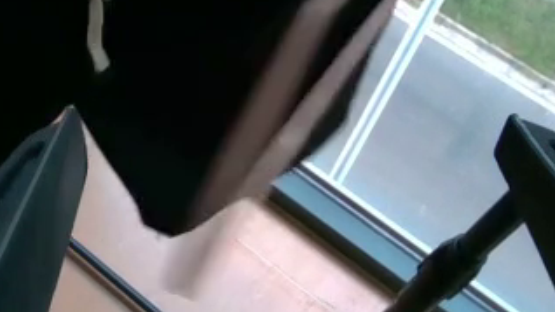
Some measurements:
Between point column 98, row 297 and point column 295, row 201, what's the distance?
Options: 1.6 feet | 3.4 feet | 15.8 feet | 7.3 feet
1.6 feet
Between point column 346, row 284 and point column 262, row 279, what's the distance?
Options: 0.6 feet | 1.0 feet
0.6 feet
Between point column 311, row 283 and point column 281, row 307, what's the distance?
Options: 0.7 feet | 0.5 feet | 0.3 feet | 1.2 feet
0.3 feet
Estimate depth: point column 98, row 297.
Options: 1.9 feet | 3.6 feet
3.6 feet
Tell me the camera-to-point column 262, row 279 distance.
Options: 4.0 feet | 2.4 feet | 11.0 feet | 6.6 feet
4.0 feet
